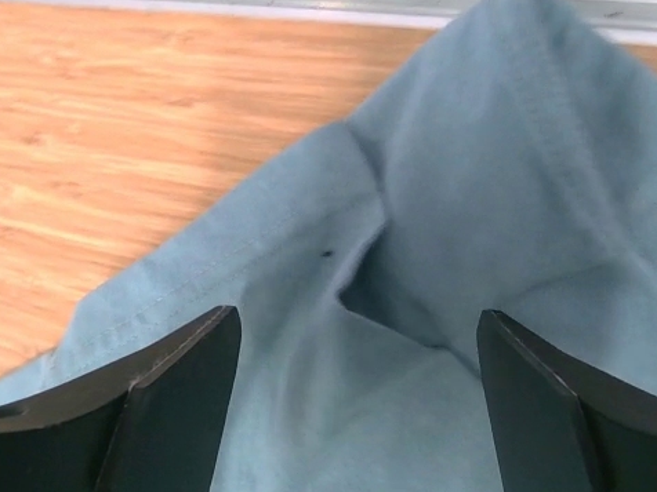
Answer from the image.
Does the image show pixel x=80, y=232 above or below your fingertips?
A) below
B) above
B
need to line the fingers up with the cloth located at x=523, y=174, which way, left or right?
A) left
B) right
B
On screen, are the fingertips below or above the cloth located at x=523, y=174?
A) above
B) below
B
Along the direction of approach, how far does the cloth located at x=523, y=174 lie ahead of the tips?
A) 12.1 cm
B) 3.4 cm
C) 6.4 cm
B
